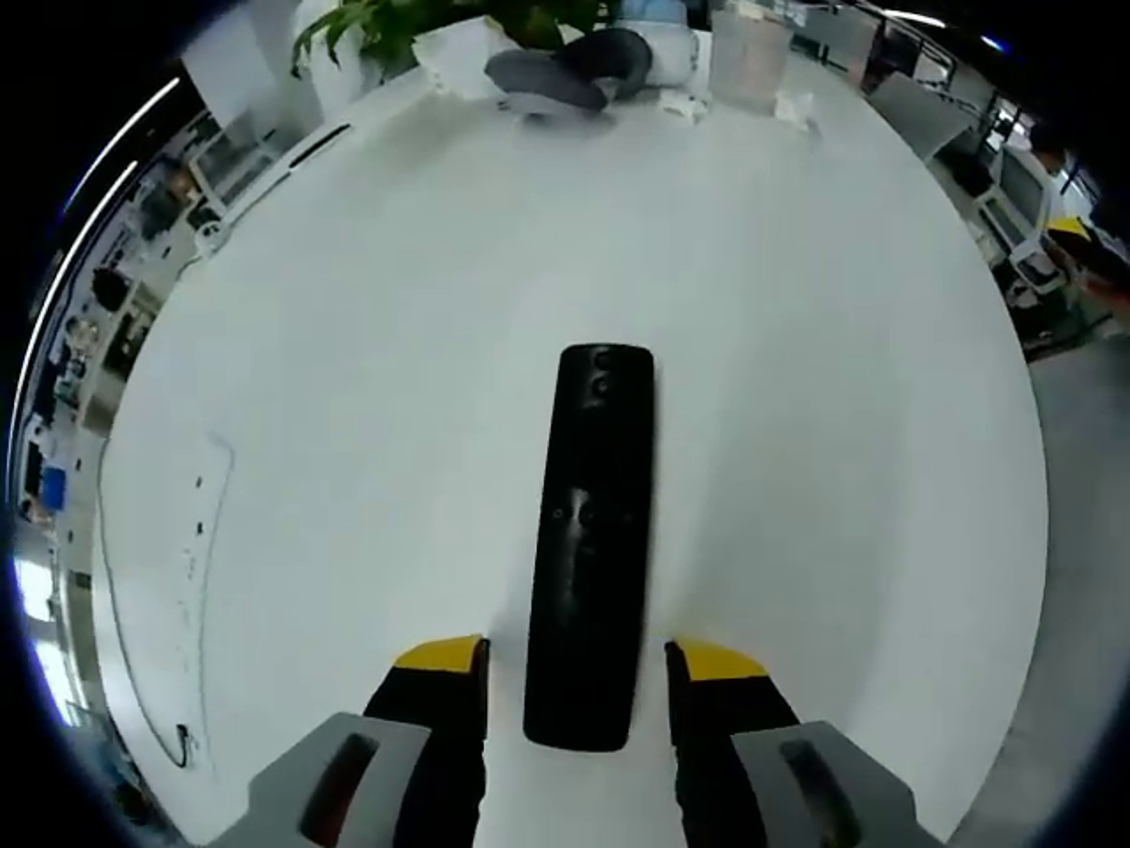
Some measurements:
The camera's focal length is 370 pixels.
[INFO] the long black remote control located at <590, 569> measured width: 1.3 in
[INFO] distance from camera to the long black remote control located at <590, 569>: 4.3 in
